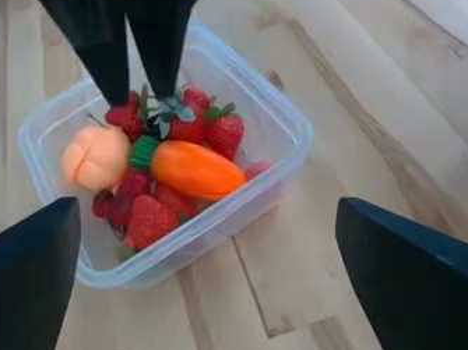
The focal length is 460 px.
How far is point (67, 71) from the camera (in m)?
0.486
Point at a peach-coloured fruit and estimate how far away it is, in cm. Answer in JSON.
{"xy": [95, 155], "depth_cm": 34.1}
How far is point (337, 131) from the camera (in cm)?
34.6
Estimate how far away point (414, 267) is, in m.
0.079
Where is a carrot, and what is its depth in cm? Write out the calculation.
Pixel: (197, 169)
Opposite edges: (177, 189), (197, 146)
Size in the image = sqrt((197 - 177)^2 + (189 - 146)^2) = 47 px
Physical size ≈ 3.4 cm
Distance = focal length * physical size / size in the image = 460 * 3.4 / 47 = 33.3 cm
